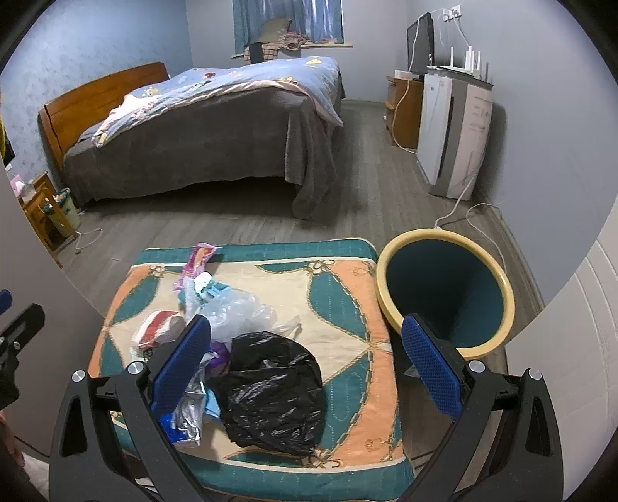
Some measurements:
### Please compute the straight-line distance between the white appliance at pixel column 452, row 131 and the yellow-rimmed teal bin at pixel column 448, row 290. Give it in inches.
28.3

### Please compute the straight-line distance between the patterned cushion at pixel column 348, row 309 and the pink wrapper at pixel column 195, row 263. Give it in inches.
10.9

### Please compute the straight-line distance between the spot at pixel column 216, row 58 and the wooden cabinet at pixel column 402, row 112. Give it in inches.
112.9

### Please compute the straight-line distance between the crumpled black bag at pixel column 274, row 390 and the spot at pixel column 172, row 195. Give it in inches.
48.0

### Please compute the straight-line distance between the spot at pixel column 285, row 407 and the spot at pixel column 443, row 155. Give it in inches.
41.4

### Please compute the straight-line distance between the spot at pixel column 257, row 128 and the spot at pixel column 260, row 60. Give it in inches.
103.4

